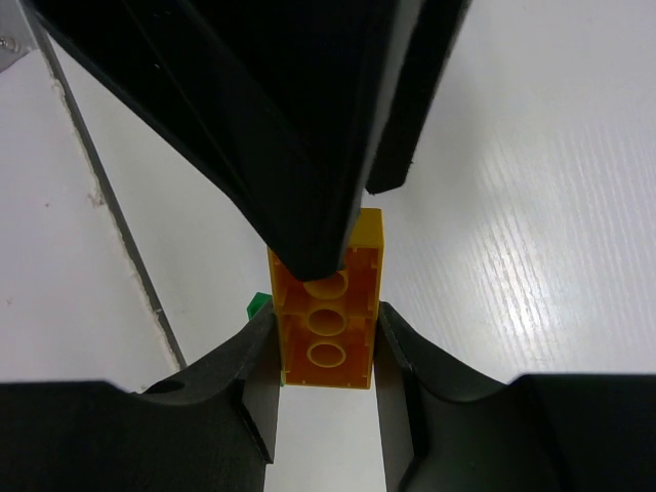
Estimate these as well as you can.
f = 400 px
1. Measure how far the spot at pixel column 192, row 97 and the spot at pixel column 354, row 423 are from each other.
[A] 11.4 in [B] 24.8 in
A
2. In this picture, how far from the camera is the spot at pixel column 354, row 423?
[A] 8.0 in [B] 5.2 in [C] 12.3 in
C
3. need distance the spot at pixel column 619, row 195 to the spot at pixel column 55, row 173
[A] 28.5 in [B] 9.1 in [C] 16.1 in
C
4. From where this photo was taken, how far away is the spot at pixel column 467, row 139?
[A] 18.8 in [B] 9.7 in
B
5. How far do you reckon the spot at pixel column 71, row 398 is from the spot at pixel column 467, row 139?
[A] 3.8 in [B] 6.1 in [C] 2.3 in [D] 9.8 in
D
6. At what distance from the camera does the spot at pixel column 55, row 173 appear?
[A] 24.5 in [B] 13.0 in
B
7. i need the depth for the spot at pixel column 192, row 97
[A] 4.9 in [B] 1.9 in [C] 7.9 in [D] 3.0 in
D
